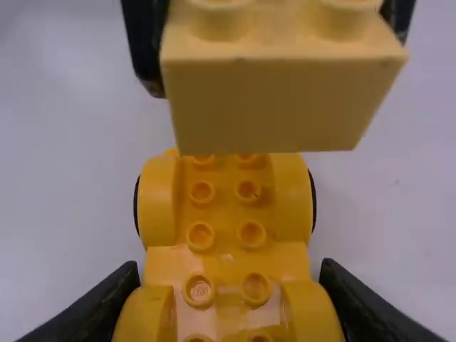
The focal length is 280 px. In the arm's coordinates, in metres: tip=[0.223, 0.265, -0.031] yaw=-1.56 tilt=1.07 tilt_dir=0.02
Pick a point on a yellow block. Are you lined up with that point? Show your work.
Yellow block: at (265, 75)
Spot straight below the gripper: (230, 276)
Error right in the picture ≈ 0.005 m
Error up in the picture ≈ 0.007 m
Picture right, in the arm's axes = (cos(yaw), sin(yaw)) = (cos(-1.56), sin(-1.56)) = (0.011, -1.000)
Picture up, in the arm's axes = (-sin(yaw), cos(yaw)) = (1.000, 0.011)
Move = error right * picture right + error up * picture up = 0.005 * (0.011, -1.000) + 0.007 * (1.000, 0.011) = (0.007, -0.005) m
Target = tip + move = (0.223, 0.265) + (0.007, -0.005) = (0.230, 0.260) m
Distance to move = sqrt(0.007^2 + (-0.005)^2) = 0.009 m
Lined up (within 0.02 m)? 0.009 < 0.02, so yes
